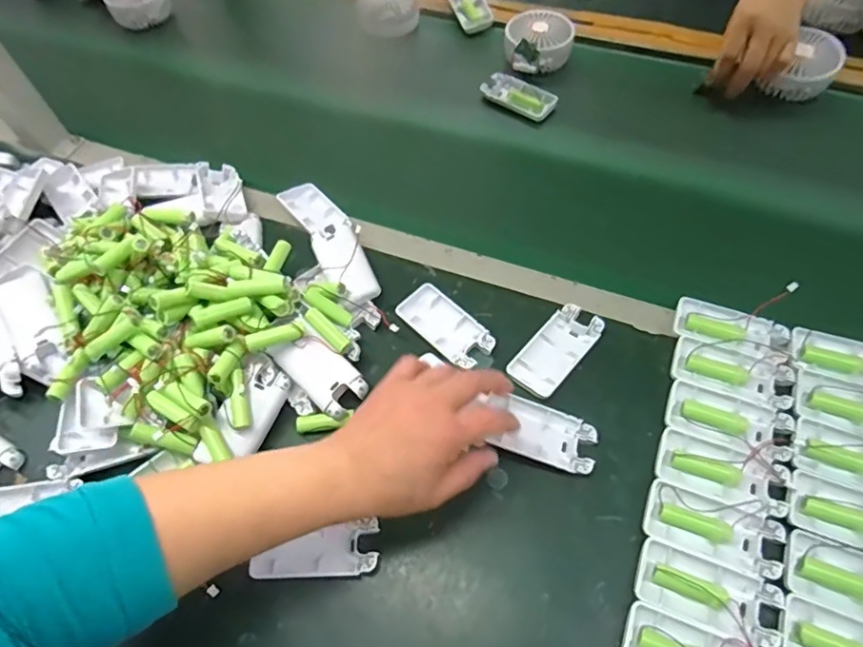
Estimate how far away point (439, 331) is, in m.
0.51
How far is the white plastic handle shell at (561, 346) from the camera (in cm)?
49.4
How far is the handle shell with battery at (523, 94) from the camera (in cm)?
69.7
